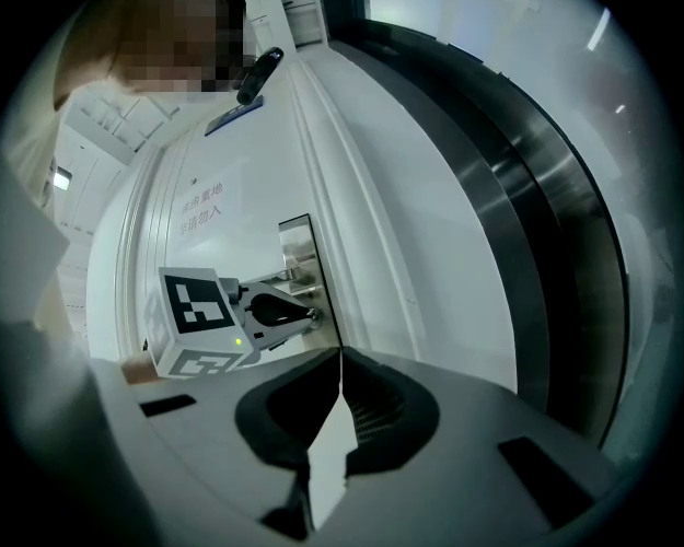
distance camera the plate seen at [298, 260]
In cm, please. Roughly is fine.
Answer: 30
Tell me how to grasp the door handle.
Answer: Grip it firmly, without twisting too hard.
So how far away from us is the point at [475, 307] in this picture in cm? Roughly is fine.
Answer: 23
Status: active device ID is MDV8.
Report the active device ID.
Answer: The active device ID is MDV8.
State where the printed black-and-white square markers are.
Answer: On the white cube attached to the other gripper.
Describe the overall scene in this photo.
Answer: A fisheye view shows a white door with a metal handle and a paper notice in red Chinese characters. A second gripper carrying a cube with black-and-white square markers reaches toward the door hardware, while the jaws of the near gripper fill the bottom of the view. A person, partly pixelated, is at the upper left, and dark, shiny metal framing curves along the right.
